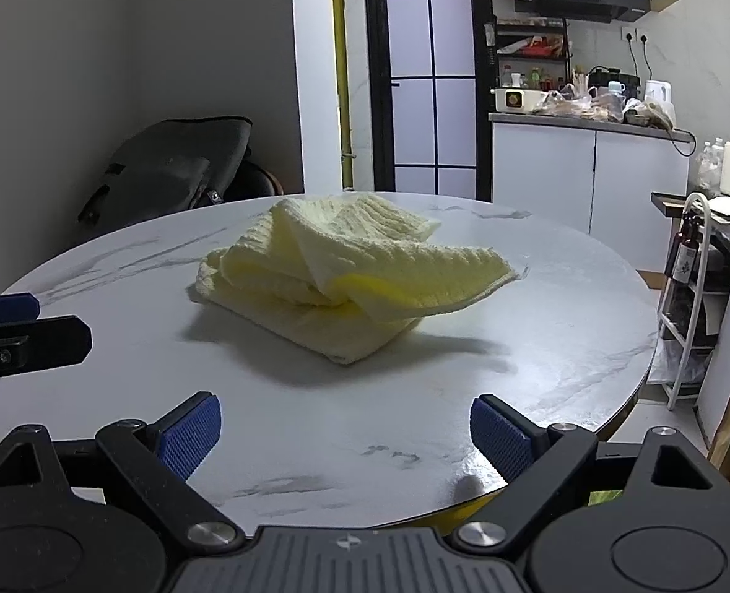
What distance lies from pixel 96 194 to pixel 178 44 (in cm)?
43.6

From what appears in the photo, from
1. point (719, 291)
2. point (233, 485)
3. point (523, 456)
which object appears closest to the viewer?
point (523, 456)

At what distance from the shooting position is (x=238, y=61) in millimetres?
945

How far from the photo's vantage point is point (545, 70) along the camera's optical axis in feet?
6.859

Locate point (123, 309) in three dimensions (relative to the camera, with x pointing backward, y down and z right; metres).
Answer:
(-0.291, 0.010, -0.169)

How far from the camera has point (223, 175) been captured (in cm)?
88.4

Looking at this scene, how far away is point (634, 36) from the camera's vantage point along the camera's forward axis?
1888 millimetres

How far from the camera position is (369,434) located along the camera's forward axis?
17.5cm

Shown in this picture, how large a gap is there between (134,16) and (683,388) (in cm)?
192.3

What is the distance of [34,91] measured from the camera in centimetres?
74.1

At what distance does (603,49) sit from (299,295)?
2541mm

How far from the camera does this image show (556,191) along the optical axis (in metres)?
1.956

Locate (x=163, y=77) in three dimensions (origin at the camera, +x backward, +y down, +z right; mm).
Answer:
(-1011, -566, -518)

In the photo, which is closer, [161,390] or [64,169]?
[161,390]

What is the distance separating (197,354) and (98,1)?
1122 millimetres

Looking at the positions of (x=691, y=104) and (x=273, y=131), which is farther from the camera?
(x=691, y=104)

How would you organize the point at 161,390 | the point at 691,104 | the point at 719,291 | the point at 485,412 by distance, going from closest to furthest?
1. the point at 485,412
2. the point at 161,390
3. the point at 719,291
4. the point at 691,104

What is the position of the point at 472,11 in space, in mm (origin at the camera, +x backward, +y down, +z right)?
(-2176, -1593, 617)

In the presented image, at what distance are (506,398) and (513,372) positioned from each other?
0.072ft

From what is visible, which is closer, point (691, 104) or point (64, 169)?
point (64, 169)

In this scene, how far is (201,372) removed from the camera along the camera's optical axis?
217mm

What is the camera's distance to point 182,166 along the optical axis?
872 millimetres

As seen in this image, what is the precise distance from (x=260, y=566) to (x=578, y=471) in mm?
60
